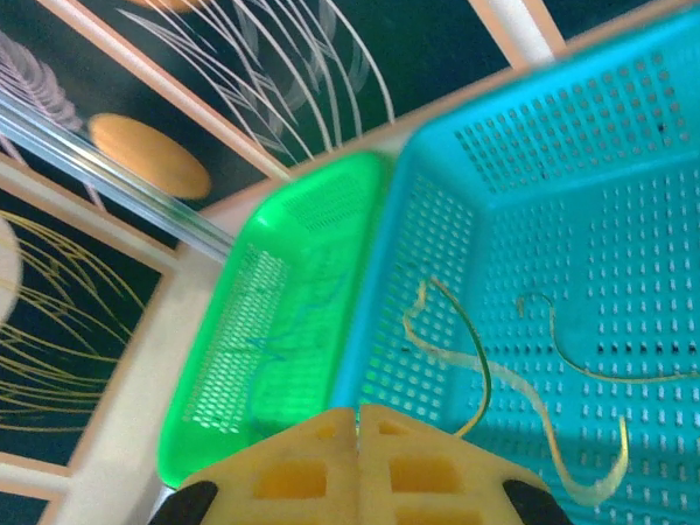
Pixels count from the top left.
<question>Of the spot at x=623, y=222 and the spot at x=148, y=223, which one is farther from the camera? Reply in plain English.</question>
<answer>The spot at x=148, y=223 is more distant.</answer>
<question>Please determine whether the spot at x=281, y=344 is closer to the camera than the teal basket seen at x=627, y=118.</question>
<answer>Nope</answer>
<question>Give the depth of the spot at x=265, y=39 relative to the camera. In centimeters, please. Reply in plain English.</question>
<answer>42.3cm, roughly.</answer>
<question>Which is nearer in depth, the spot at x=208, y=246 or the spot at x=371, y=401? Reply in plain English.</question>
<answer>The spot at x=371, y=401, it seems.</answer>
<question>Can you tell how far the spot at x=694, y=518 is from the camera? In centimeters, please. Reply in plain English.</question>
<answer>Somewhere near 25.1cm.</answer>
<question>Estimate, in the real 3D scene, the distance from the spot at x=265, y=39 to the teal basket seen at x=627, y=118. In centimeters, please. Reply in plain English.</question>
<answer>Close to 31.4cm.</answer>
